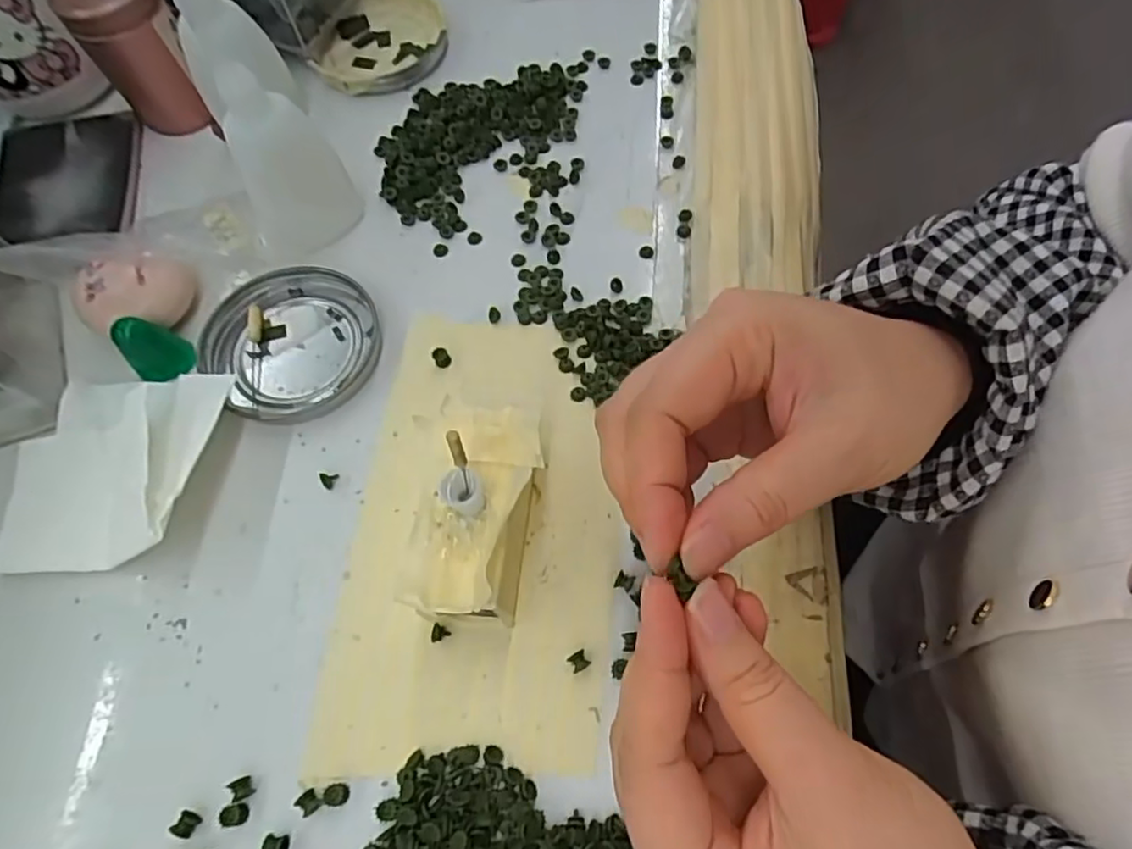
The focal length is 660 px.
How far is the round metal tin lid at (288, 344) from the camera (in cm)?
30.5
